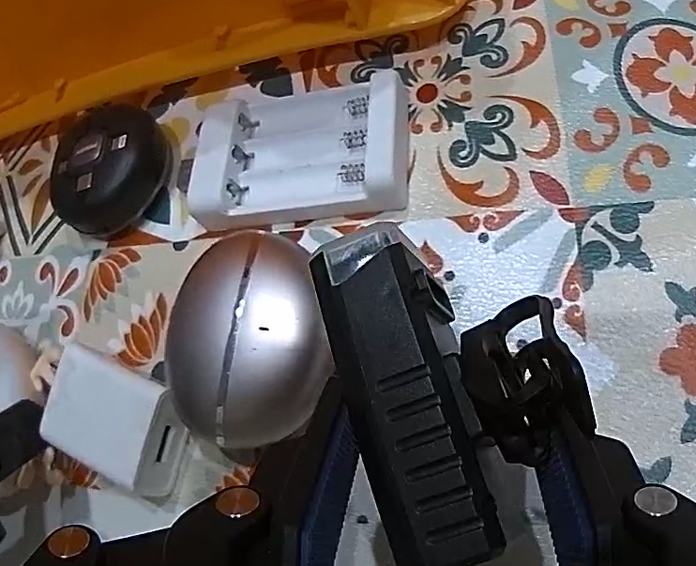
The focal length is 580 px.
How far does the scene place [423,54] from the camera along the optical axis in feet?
0.668

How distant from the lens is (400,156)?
17.9cm

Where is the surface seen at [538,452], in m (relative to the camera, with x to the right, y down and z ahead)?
(0.034, 0.031, 0.098)

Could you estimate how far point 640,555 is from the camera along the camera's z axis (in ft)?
0.214

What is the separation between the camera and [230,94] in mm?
229

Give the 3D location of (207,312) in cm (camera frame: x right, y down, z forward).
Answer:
(-3.9, 0.8, 15.8)

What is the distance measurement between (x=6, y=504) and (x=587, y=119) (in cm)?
26.7

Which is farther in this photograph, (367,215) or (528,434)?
(367,215)

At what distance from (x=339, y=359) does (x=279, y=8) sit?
0.509 ft

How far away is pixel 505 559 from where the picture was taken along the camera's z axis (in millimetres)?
138

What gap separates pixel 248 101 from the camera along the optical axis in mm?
224

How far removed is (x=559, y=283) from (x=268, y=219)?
9.7 centimetres

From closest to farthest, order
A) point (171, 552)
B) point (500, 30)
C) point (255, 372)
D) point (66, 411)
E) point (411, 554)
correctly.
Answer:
1. point (171, 552)
2. point (411, 554)
3. point (255, 372)
4. point (66, 411)
5. point (500, 30)

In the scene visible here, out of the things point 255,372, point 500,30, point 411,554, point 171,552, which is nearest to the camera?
point 171,552

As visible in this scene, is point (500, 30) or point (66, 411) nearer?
point (66, 411)

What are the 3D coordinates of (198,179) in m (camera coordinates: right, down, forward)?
(-0.052, -0.035, 0.194)

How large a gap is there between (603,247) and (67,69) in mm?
242

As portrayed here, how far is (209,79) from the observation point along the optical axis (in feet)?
0.777

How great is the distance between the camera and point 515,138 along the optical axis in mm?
178

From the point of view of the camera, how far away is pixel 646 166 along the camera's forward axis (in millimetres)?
161

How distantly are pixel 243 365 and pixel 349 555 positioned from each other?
0.201ft

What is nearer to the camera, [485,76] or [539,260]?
[539,260]
